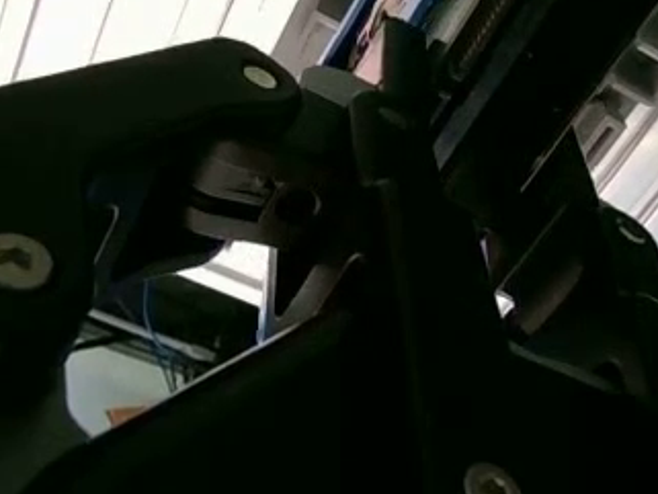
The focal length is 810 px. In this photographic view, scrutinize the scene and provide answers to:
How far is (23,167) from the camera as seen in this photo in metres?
0.081

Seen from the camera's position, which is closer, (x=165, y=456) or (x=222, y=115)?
(x=165, y=456)

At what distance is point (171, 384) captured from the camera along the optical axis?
1617mm

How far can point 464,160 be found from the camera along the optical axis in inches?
5.03

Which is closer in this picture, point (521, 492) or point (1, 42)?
point (521, 492)

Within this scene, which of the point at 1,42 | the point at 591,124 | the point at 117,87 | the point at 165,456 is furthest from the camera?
the point at 1,42

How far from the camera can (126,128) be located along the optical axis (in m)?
0.091

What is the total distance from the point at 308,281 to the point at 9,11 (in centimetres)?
43.8

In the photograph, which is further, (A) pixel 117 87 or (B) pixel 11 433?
(A) pixel 117 87

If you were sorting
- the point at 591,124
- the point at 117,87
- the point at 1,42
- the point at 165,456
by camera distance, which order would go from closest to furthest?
the point at 165,456, the point at 117,87, the point at 591,124, the point at 1,42

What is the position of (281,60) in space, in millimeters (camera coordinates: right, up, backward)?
(-27, 110, -472)

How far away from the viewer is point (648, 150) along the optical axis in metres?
0.490

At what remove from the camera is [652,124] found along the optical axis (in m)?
0.479

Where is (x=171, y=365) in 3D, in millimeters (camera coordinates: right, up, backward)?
(-286, -214, -1551)

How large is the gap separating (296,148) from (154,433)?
0.048 meters

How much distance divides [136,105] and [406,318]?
0.133ft

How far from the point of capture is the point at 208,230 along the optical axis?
108 millimetres

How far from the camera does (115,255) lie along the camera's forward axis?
0.099 metres

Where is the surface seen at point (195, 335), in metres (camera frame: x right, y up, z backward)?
(-0.231, -0.152, -1.478)

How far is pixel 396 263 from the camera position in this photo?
0.281 ft

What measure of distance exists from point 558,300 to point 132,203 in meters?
0.062

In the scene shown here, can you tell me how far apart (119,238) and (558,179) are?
0.070 m
